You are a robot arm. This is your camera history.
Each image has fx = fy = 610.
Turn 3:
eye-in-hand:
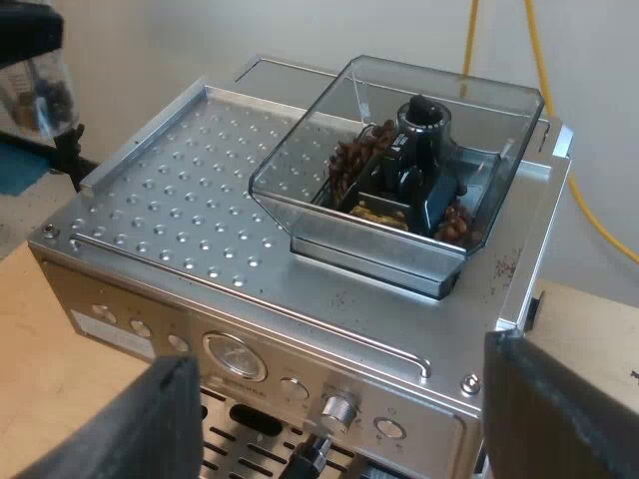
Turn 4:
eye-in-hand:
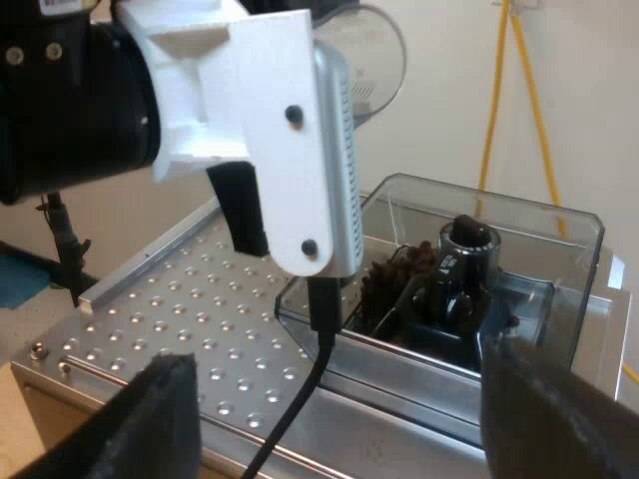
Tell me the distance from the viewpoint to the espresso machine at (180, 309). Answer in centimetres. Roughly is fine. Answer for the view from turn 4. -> The camera is 39 centimeters from the espresso machine at (180, 309).
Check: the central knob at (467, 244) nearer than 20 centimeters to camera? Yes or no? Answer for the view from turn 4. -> no
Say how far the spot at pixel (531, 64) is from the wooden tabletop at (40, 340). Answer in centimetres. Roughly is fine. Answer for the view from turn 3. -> Around 91 centimeters.
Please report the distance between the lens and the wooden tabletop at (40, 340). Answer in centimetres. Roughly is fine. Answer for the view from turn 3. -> It's 75 centimeters away.
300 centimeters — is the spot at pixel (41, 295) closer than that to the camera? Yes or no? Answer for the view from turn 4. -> yes
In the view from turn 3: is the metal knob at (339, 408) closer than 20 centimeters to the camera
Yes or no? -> no
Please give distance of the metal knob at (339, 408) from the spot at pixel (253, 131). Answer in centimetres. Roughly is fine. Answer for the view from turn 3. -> roughly 24 centimeters
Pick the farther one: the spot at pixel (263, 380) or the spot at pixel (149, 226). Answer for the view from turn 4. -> I think the spot at pixel (149, 226).
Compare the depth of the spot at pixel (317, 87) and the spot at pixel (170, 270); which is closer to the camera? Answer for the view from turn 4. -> The nearer one is the spot at pixel (317, 87).
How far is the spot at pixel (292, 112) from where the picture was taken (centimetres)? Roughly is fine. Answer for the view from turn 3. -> It's roughly 49 centimeters from the lens.
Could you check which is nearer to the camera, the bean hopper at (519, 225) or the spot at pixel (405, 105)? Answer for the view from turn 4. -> the bean hopper at (519, 225)
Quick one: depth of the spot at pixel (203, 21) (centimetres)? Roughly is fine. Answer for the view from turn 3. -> 138 centimeters, roughly.
